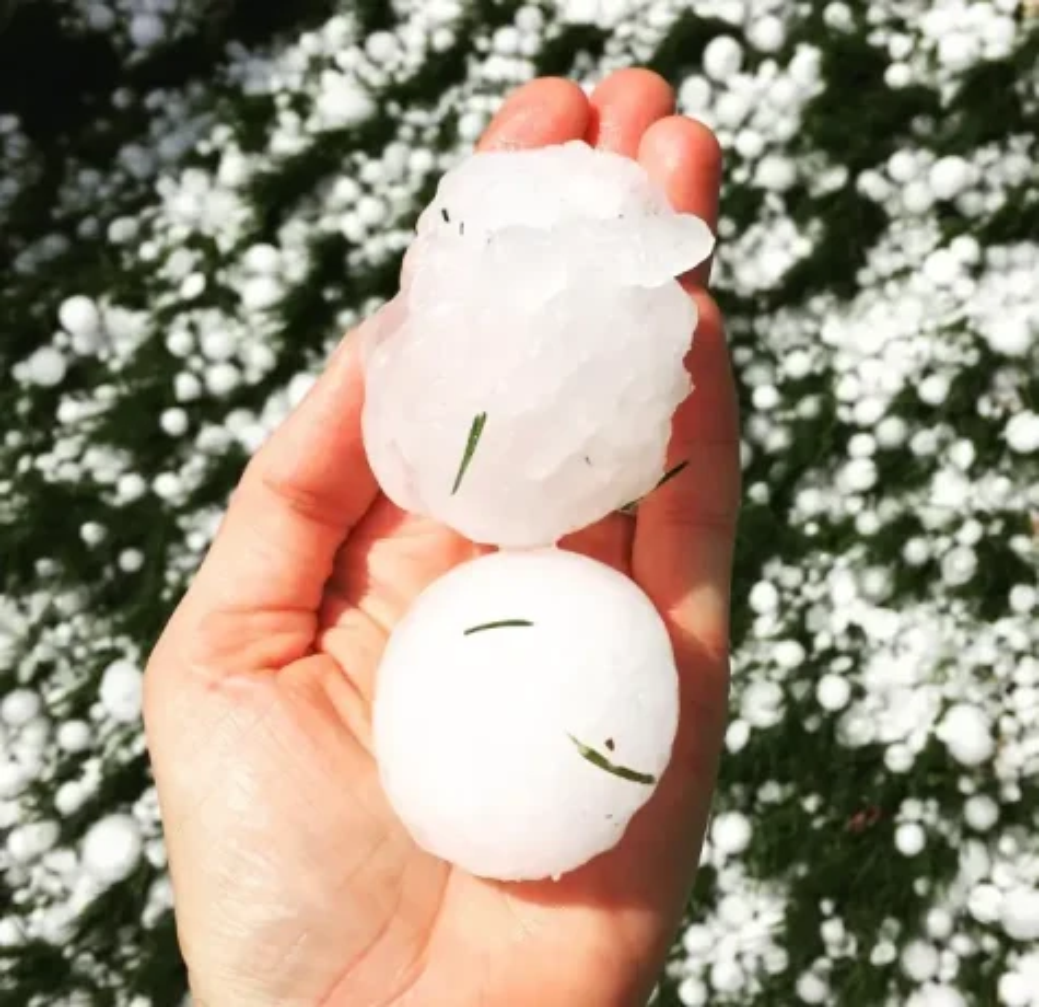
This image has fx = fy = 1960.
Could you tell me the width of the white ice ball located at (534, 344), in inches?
Approx. 2.5 in.

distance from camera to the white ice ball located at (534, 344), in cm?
Approx. 30.2 cm.

